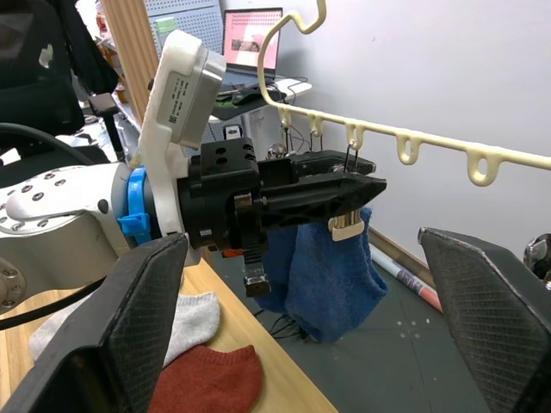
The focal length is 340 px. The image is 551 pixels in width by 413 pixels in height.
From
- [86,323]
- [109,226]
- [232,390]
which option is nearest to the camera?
[86,323]

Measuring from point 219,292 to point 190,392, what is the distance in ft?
0.401

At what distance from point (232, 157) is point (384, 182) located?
0.086 m

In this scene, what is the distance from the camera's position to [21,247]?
161mm

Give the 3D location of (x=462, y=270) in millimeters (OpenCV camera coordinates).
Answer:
(47, 16, 82)

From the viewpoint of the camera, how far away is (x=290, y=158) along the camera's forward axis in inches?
8.15

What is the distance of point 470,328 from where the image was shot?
7.9cm

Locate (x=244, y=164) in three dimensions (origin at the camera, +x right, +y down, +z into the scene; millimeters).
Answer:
(-15, -21, 175)

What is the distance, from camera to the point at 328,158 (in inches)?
8.18

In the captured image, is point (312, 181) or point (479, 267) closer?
point (479, 267)

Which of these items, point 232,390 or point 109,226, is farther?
point 232,390

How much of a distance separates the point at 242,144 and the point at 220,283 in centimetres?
26.6

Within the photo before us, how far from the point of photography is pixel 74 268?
0.573 ft

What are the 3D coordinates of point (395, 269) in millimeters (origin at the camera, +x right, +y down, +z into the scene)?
(421, 224, 1153)

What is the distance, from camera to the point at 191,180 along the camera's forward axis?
0.173 meters

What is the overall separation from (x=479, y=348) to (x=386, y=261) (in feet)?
3.873

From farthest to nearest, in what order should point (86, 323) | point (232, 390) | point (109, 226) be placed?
point (232, 390)
point (109, 226)
point (86, 323)

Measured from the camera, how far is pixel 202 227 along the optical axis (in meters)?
0.173

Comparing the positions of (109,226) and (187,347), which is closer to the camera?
(109,226)

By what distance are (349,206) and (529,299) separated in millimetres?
124

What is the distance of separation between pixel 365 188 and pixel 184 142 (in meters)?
0.097

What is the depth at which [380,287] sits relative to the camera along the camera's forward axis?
0.245 metres

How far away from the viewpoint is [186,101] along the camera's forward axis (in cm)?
14.8
